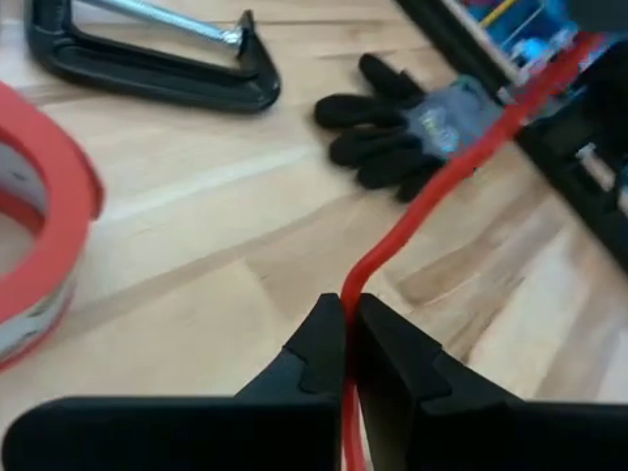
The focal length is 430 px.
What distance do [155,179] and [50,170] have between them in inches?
3.41

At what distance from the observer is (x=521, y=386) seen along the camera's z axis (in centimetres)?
28.7

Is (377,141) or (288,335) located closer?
(288,335)

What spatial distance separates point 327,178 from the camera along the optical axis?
29.4cm

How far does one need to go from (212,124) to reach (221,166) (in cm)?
3.2

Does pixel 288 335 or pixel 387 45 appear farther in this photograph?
pixel 387 45

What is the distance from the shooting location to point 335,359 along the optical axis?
0.069 m

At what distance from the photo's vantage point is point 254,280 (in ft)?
0.735

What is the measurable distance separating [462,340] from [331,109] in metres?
0.185

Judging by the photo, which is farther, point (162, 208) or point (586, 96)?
point (586, 96)

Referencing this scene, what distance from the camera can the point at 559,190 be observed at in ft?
1.543

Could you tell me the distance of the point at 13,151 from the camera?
146 millimetres

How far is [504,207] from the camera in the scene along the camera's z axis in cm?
39.8

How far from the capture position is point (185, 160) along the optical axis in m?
0.240

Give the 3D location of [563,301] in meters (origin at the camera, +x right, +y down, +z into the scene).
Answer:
(0.213, 0.057, 0.368)

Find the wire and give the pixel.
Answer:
(453, 170)

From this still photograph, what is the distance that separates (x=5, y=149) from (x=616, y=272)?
52.6cm

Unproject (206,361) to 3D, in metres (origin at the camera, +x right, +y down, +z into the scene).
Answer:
(-0.049, 0.057, 0.190)
